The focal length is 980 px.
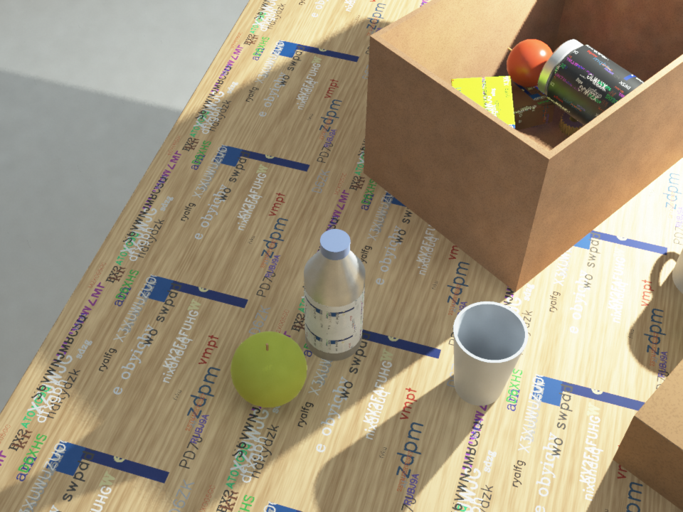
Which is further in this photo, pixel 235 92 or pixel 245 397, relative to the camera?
pixel 235 92

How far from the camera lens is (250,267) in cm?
117.0

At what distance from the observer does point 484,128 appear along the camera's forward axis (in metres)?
1.033

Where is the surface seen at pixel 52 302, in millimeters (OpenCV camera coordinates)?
(-597, 96, 2029)

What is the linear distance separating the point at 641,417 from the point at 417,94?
0.418 metres

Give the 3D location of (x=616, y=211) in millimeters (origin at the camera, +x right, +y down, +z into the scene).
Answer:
(346, -56, 1236)

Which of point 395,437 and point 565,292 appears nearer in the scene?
point 395,437

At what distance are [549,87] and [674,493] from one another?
496mm

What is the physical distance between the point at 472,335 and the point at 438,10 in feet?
1.276

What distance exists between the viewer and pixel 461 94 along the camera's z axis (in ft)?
3.417

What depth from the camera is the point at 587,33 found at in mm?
1361

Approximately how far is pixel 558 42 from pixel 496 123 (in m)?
0.458

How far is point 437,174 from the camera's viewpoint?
114.6 cm

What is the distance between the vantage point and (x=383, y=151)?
3.965 ft

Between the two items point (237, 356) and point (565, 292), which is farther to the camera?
point (565, 292)

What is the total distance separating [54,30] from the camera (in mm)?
2589

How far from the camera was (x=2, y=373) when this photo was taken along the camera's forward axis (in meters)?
1.918
